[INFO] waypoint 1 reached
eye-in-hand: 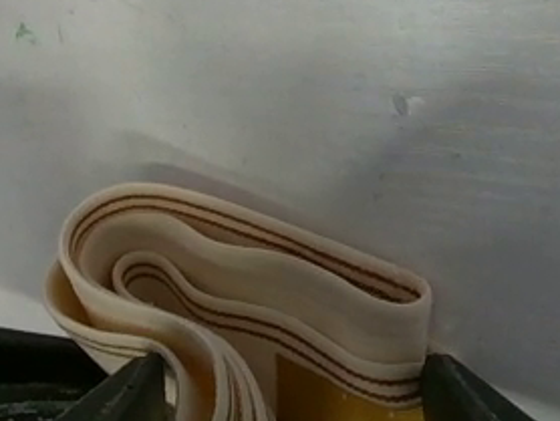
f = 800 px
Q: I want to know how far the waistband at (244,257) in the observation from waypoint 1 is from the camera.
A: 6.0 inches
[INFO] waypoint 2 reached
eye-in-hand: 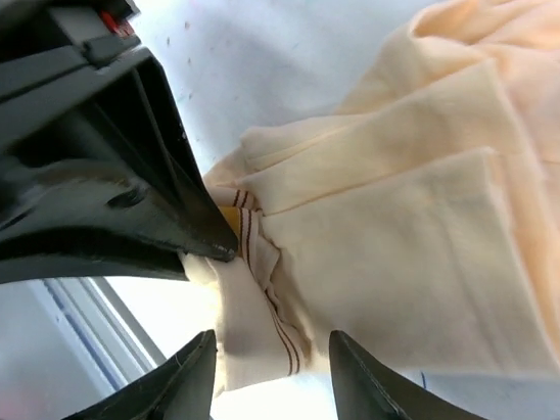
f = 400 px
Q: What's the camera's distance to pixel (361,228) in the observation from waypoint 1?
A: 6.4 inches
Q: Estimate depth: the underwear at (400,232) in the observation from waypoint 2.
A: 5.2 inches
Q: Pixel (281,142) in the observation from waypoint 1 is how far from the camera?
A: 6.4 inches
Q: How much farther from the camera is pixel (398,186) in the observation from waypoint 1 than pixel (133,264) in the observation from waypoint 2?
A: 1.2 inches
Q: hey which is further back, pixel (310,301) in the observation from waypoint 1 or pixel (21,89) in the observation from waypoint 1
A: pixel (21,89) in the observation from waypoint 1
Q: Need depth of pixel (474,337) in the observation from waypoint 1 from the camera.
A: 6.4 inches
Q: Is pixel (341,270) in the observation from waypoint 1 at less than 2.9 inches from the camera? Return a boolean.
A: false
